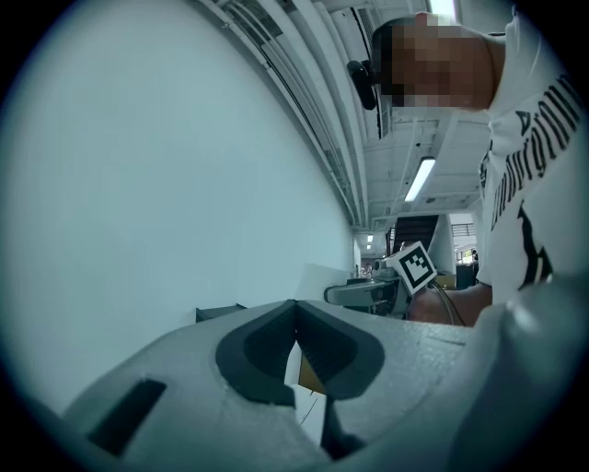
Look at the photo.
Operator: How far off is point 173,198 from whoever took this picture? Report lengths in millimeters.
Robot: 336 mm.
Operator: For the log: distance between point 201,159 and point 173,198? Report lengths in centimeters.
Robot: 17.8 cm.
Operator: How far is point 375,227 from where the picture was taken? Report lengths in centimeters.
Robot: 401.4 cm.
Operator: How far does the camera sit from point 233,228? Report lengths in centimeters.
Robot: 54.0 cm.
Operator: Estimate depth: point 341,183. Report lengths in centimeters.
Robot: 213.4 cm.
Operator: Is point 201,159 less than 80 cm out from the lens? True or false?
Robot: True.
